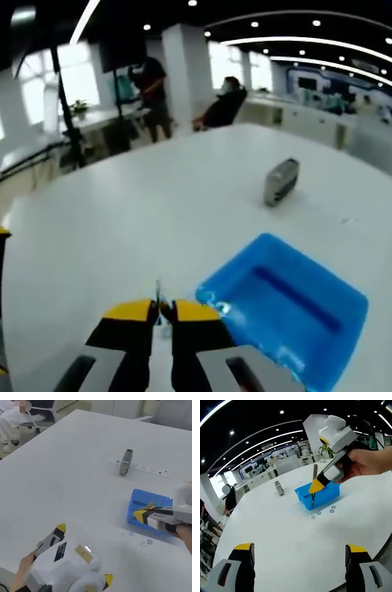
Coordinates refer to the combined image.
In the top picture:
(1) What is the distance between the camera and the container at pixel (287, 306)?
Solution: 7.7 in.
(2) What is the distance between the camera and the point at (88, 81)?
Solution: 113.4 in.
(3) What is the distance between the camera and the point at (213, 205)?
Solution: 15.1 in.
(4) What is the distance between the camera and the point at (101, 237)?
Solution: 12.1 in.
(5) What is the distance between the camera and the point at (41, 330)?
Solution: 5.7 in.
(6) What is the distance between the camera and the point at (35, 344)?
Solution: 4.9 in.
